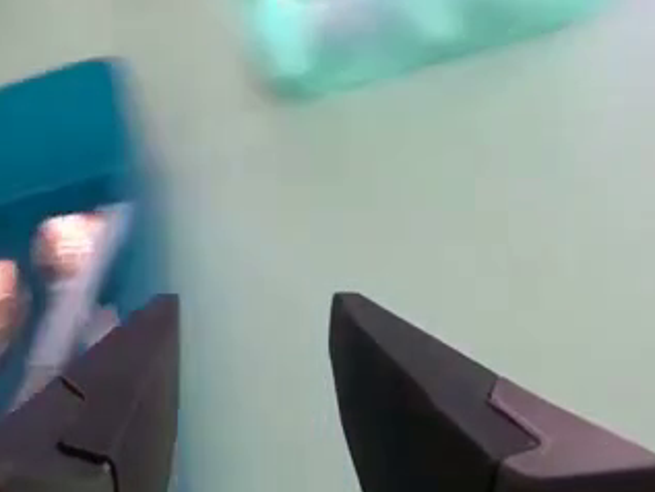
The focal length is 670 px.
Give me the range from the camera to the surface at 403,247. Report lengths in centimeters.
30.2
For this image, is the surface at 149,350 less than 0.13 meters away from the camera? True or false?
True
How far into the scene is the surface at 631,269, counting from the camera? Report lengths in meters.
0.279
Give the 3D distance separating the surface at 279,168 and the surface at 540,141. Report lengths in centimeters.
12.1
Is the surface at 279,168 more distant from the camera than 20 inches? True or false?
False
